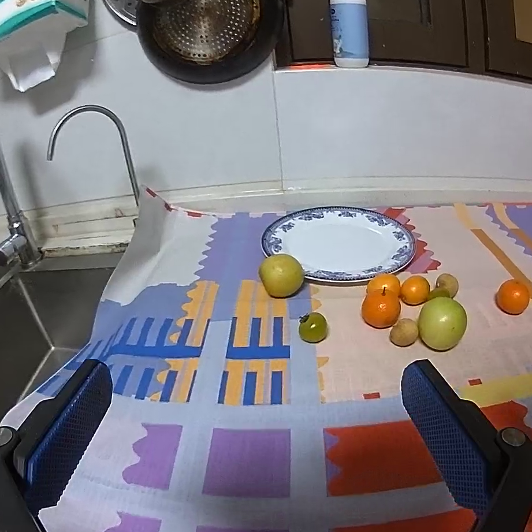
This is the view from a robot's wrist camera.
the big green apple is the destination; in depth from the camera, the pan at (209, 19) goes closer
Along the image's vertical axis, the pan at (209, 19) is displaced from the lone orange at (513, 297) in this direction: up.
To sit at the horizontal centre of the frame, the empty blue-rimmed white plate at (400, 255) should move left.
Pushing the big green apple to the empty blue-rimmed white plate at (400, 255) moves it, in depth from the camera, farther
